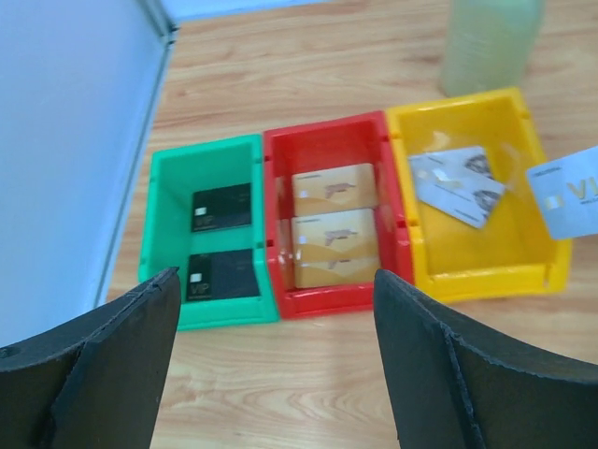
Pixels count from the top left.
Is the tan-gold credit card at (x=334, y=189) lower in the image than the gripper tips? No
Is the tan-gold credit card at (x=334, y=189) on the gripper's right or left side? Right
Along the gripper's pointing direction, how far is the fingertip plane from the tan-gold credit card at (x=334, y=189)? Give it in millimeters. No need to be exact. Around 229mm
